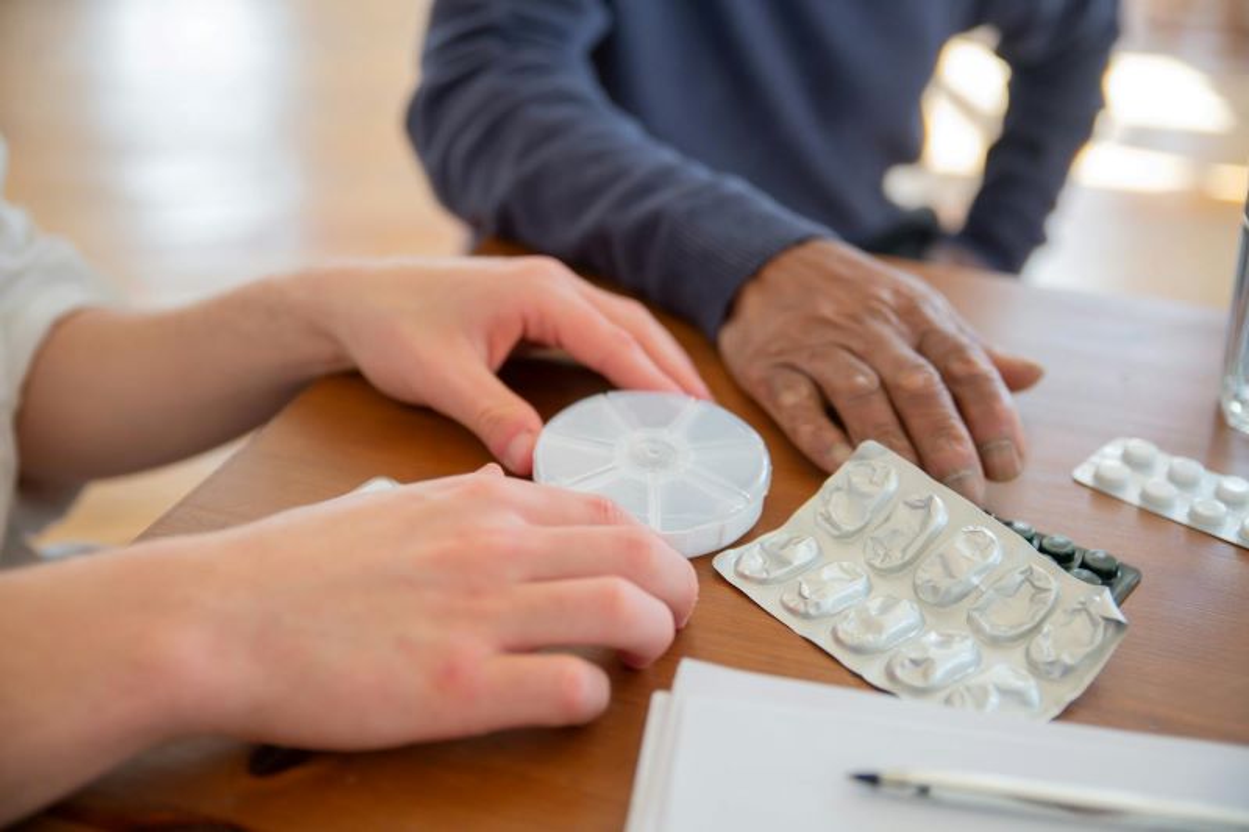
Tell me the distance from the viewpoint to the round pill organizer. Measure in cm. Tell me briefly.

It's roughly 62.2 cm from the lens.

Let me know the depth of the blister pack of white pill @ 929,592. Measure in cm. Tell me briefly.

Close to 57.2 cm.

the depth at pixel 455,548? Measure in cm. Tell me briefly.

Pixel 455,548 sits about 54.4 cm away.

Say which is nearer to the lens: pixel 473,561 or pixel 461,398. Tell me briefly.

Pixel 473,561, I think.

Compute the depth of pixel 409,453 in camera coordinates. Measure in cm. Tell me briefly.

About 64.3 cm from the camera.

